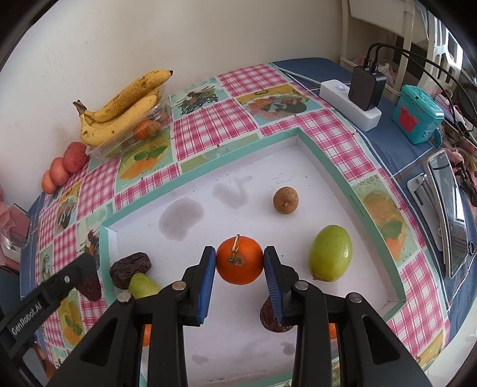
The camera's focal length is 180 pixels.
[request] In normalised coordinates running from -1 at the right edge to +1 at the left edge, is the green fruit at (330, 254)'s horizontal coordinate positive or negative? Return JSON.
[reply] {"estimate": "negative"}
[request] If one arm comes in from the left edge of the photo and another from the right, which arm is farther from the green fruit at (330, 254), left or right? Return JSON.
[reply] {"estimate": "left"}
